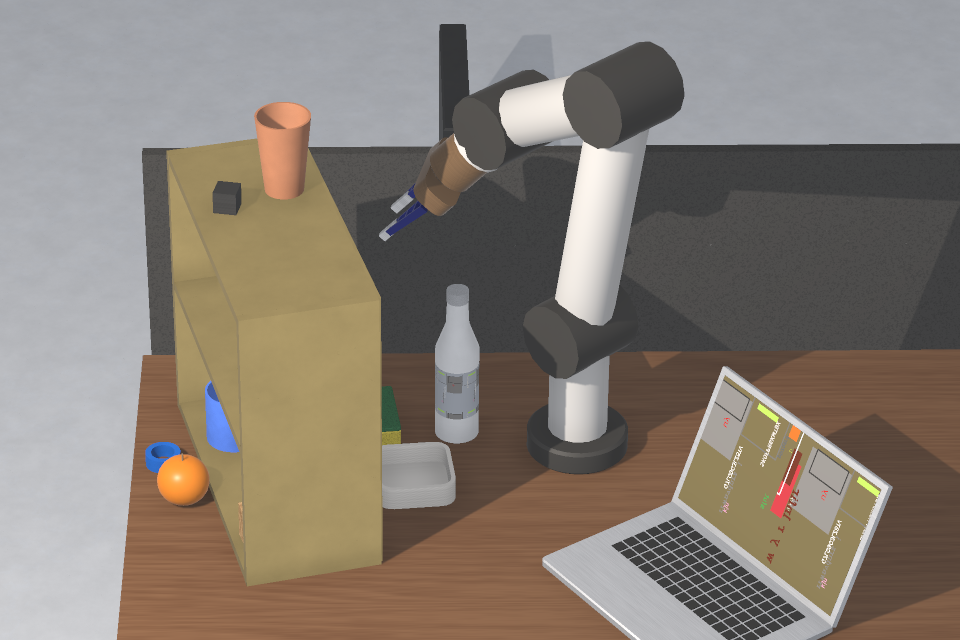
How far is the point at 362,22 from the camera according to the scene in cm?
736.8

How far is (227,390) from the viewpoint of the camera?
15.396ft

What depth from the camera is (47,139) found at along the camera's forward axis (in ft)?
22.84

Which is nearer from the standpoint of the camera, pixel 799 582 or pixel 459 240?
pixel 799 582

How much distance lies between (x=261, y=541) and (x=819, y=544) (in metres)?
0.72

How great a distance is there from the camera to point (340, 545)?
4.70m

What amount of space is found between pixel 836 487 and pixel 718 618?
225 millimetres

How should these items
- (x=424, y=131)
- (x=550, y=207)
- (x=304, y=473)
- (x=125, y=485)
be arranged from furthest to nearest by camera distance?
(x=424, y=131)
(x=125, y=485)
(x=550, y=207)
(x=304, y=473)

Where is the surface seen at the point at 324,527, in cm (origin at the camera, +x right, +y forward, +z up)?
(-20.1, 467.6, -26.8)

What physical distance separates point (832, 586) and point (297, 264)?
79.4 cm

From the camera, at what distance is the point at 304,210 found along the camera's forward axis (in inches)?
184.54

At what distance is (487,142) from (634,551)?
1.952ft

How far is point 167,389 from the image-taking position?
5068mm

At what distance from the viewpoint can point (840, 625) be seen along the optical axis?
15.208ft

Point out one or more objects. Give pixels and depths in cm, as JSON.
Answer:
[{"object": "tray", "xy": [417, 475], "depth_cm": 489.6}, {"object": "cup", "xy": [283, 147], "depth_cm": 465.7}]

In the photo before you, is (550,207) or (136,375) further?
(136,375)

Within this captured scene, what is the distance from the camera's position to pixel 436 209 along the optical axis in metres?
4.97

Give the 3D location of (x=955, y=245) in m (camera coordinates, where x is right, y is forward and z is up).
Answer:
(0.713, 5.431, 0.112)
